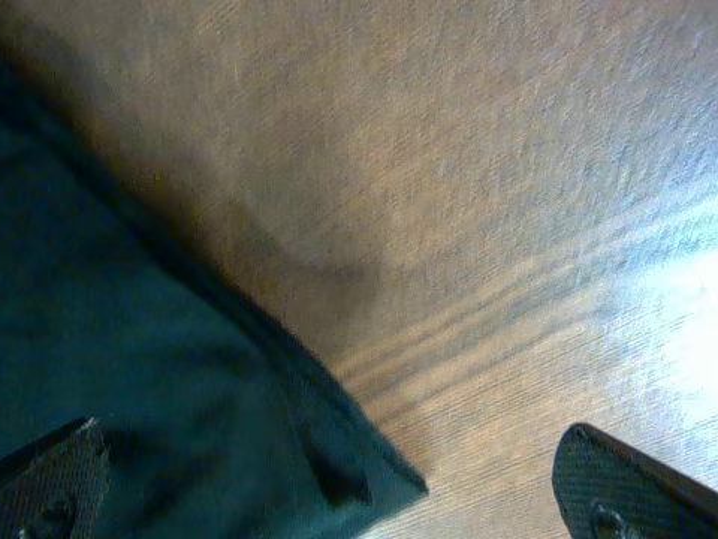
The side offset from the fingertips to the shorts at <53, 330> works out to 10.5 cm to the left.
